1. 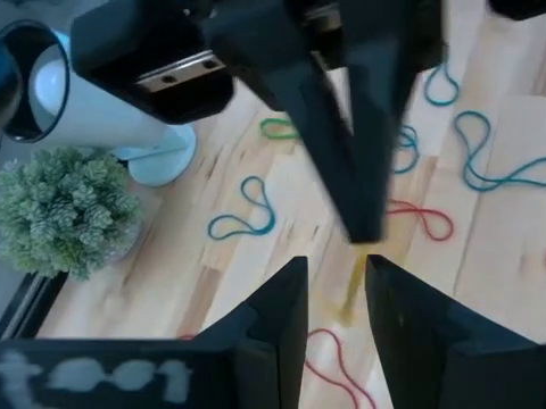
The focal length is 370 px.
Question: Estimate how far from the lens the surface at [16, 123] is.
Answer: The surface at [16, 123] sits about 37.5 centimeters away.

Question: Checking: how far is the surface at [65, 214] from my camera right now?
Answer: About 36.4 centimeters from the camera.

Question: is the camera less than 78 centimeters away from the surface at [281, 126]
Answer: Yes

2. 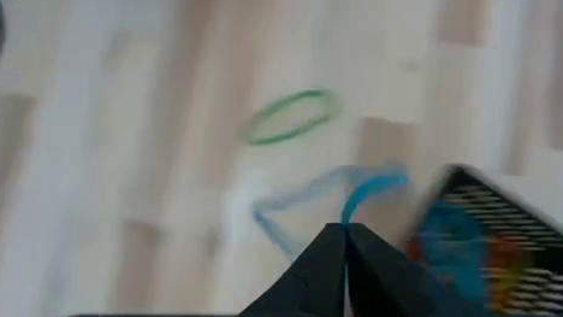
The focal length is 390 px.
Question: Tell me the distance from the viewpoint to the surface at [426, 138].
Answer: It's roughly 30.1 centimeters from the lens.

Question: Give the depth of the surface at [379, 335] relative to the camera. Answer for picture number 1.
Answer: It's about 9.1 centimeters away.

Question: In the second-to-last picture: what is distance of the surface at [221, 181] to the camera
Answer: About 45.2 centimeters from the camera.

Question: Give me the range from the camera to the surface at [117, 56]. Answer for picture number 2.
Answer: Its depth is about 33.8 centimeters.

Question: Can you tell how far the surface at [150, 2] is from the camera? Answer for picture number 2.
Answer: I'd estimate 34.4 centimeters.

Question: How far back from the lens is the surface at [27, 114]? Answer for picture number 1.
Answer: 38.6 centimeters.

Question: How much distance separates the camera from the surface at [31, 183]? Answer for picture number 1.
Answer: Somewhere near 37.8 centimeters.

